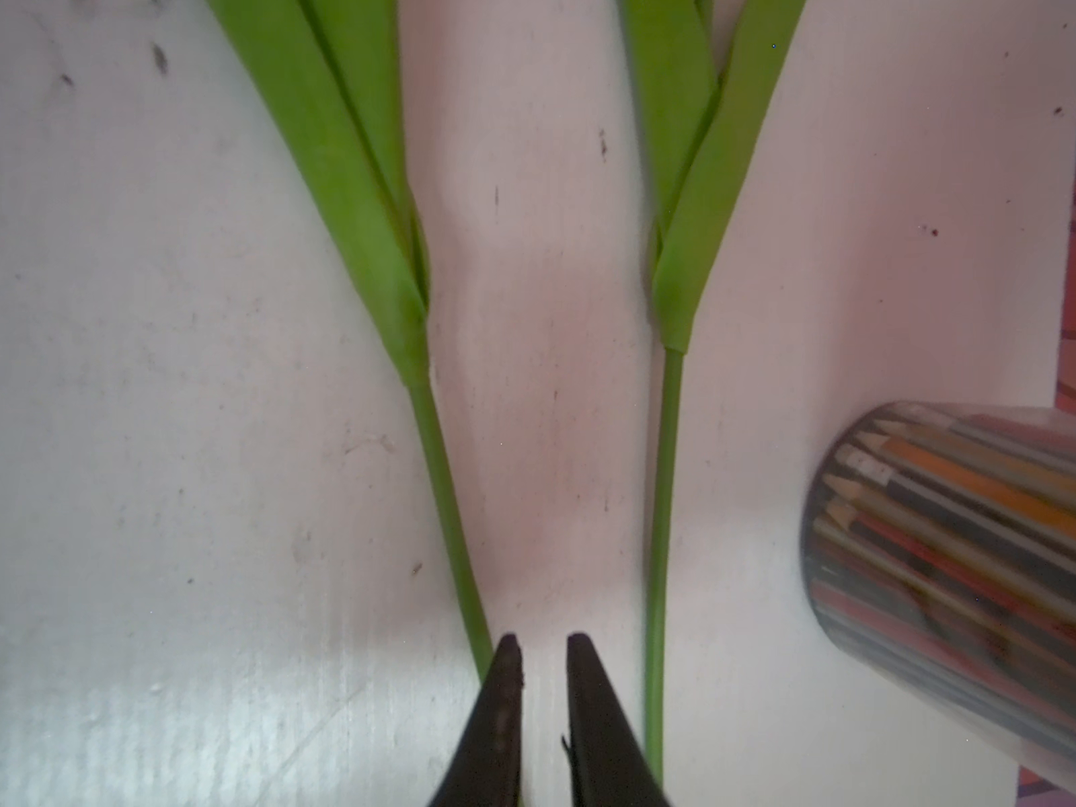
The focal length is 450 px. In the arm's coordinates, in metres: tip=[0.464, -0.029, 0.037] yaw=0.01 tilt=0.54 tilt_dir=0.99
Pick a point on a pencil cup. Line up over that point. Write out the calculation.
Pencil cup: pixel (1005, 536)
Going straight down, the gripper lands at: (516, 609)
Gap right in the picture: about 0.100 m
Gap up in the picture: about 0.023 m
Picture right, in the arm's axes = (cos(yaw), sin(yaw)) = (cos(0.01), sin(0.01)) = (1.000, 0.010)
Picture up, in the arm's axes = (-sin(yaw), cos(yaw)) = (-0.010, 1.000)
Move = gap right * picture right + gap up * picture up = 0.100 * (1.000, 0.010) + 0.023 * (-0.010, 1.000) = (0.100, 0.024) m
New position = tip + move = (0.464, -0.029) + (0.100, 0.024) = (0.564, -0.005) m
Length of the move = sqrt(0.100^2 + 0.024^2) = 0.103 m
Lined up already (within 0.02 m)? 0.103 >= 0.02, so no
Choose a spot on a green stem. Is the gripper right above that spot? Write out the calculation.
Green stem: pixel (660, 528)
Going straight down, the gripper lands at: (516, 609)
Gap right in the picture: about 0.039 m
Gap up in the picture: about 0.018 m
Picture right, in the arm's axes = (cos(yaw), sin(yaw)) = (cos(0.01), sin(0.01)) = (1.000, 0.010)
Picture up, in the arm's axes = (-sin(yaw), cos(yaw)) = (-0.010, 1.000)
Move = gap right * picture right + gap up * picture up = 0.039 * (1.000, 0.010) + 0.018 * (-0.010, 1.000) = (0.039, 0.018) m
New position = tip + move = (0.464, -0.029) + (0.039, 0.018) = (0.503, -0.011) m
Length of the move = sqrt(0.039^2 + 0.018^2) = 0.043 m
Lined up (within 0.02 m)? 0.043 >= 0.02, so no
